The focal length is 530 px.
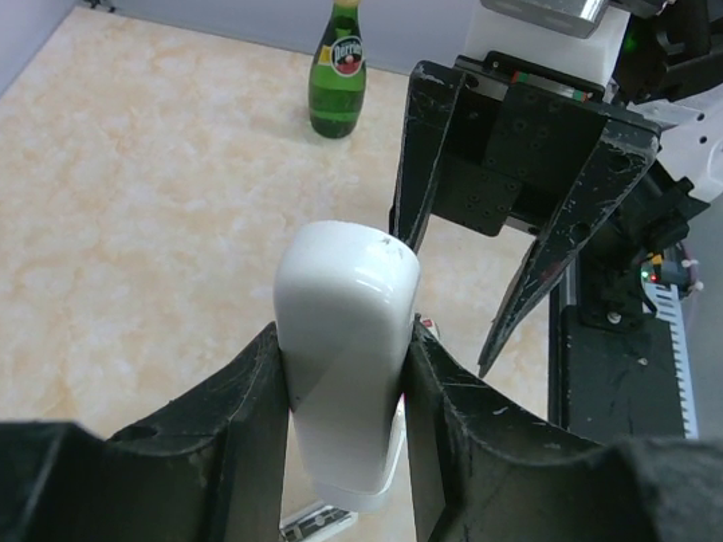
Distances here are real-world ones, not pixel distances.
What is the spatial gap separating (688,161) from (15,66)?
791 mm

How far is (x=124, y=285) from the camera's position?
0.531 meters

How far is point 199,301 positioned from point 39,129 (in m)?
0.318

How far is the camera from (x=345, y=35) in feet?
1.817

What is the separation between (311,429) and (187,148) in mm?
565

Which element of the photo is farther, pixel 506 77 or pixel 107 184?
pixel 107 184

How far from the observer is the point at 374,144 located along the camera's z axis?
2.203ft

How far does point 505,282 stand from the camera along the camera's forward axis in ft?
1.928

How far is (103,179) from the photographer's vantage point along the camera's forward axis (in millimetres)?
595

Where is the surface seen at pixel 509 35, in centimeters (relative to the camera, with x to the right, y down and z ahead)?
(5.8, -9.3, 20.6)

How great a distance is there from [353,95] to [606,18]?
1.503 feet

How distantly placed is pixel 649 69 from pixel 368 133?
17.17 inches

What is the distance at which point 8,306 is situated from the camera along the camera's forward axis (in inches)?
19.89

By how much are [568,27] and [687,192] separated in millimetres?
372

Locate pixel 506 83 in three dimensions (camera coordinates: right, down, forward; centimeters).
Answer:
(6.0, -7.7, 21.7)

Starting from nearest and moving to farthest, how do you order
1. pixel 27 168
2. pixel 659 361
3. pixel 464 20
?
pixel 659 361, pixel 27 168, pixel 464 20

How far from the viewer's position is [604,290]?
579 millimetres

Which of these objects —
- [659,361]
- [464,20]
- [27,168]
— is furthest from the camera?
[464,20]

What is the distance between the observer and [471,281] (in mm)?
584

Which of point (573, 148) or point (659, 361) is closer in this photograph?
point (573, 148)

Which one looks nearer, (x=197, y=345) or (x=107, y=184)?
(x=197, y=345)

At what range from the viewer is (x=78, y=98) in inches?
25.76

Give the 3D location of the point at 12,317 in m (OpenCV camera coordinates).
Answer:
(-0.344, 0.046, 0.500)
